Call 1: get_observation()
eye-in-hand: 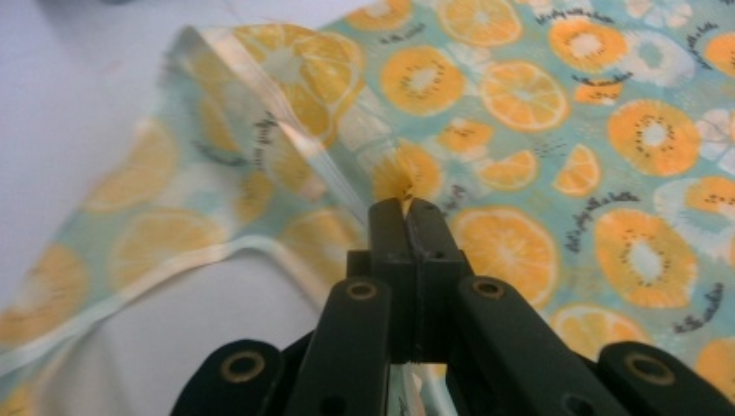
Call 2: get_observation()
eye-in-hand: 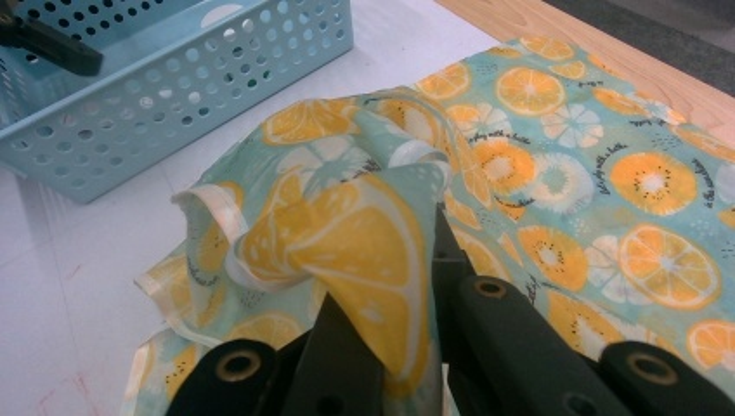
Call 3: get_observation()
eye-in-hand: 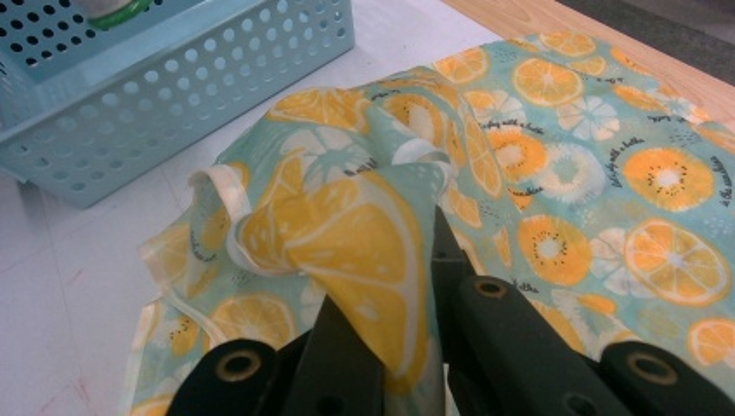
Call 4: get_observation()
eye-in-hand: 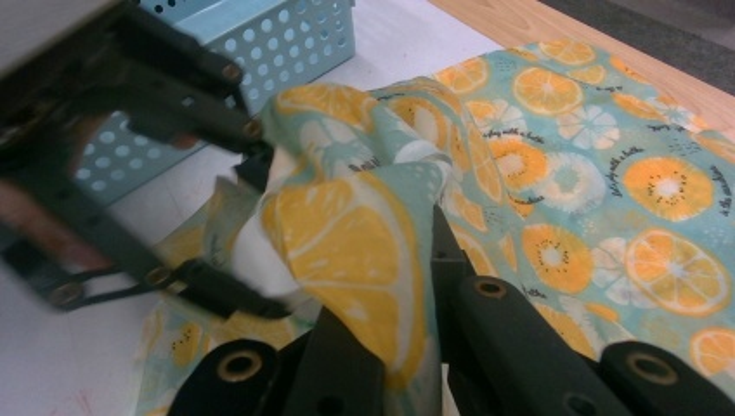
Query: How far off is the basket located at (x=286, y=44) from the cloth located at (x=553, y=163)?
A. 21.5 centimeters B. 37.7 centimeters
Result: A
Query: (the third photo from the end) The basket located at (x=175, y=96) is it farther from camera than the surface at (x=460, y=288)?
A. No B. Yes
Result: B
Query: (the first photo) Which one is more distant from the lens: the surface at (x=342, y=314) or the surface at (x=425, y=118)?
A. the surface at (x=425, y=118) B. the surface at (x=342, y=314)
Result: A
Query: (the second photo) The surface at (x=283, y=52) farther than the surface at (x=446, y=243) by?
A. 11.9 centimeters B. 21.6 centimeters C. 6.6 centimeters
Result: B
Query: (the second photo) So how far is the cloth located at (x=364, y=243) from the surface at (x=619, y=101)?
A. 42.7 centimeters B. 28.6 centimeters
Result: B
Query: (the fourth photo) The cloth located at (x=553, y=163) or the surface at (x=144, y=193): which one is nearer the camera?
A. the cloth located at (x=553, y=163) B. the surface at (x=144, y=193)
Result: A
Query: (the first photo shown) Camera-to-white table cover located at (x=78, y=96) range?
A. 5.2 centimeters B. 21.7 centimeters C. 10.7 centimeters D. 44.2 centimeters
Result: B
